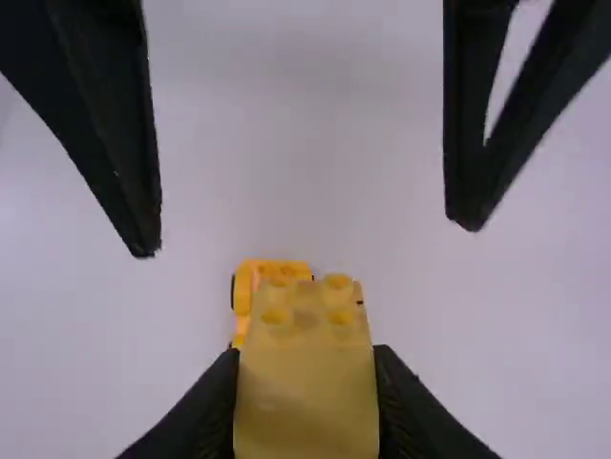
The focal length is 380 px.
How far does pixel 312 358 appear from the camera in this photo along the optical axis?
8.5 centimetres

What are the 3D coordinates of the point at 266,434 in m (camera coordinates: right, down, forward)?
(-0.008, 0.042, 0.079)

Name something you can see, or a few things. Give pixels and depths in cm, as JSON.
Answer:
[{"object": "yellow block", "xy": [305, 402], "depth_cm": 8.0}]

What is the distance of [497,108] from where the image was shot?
34.4cm

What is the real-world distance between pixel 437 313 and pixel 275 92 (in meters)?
0.232

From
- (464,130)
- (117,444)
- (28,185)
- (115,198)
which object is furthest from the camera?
(28,185)

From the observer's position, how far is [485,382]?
0.296m

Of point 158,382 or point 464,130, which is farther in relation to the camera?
point 158,382

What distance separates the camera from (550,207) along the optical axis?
330mm

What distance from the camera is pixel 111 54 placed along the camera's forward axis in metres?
0.085

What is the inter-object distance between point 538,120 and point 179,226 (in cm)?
26.7

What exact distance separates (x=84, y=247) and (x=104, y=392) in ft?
0.360

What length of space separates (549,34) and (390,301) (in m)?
0.249

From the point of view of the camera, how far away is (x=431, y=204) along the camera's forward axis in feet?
1.051

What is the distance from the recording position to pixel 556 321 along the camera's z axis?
12.24 inches

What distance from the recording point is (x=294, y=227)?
306mm

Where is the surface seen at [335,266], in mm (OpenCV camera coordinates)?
(23, 26, 303)

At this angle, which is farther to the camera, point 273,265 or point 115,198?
point 273,265
